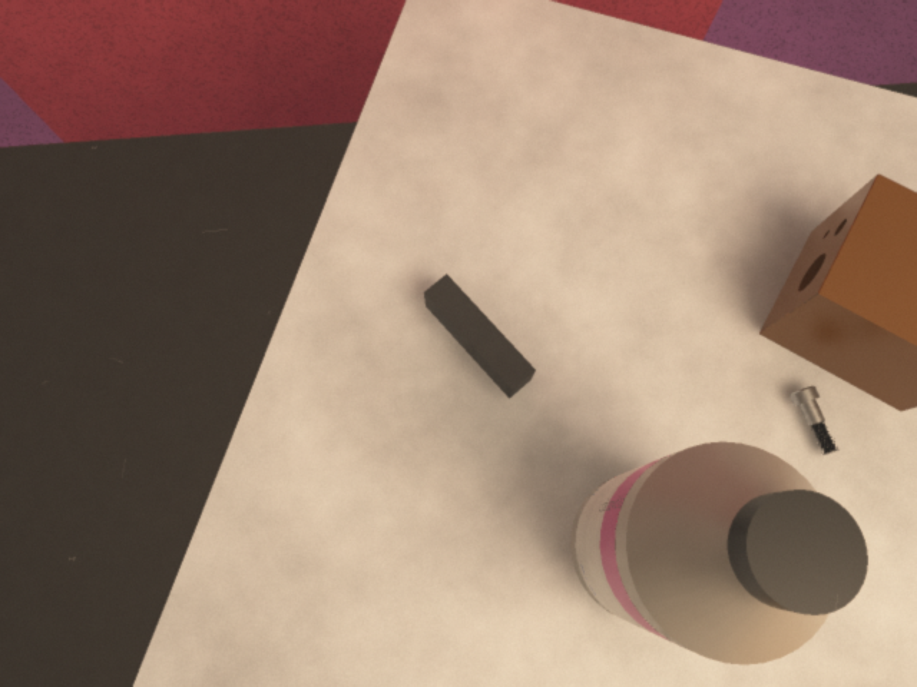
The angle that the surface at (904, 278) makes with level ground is 0 degrees.
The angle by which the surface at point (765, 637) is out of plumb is 33 degrees.
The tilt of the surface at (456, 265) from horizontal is 0 degrees.
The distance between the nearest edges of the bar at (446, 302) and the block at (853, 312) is 12 centimetres.
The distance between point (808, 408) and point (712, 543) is 17 centimetres.
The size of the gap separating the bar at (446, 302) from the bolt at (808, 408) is 12 centimetres.
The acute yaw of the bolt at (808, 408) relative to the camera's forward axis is 20 degrees.
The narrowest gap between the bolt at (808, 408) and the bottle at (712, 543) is 6 centimetres.
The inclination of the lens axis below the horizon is 75 degrees.
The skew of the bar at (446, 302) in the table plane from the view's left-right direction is 49 degrees.
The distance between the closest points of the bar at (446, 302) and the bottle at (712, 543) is 6 centimetres.
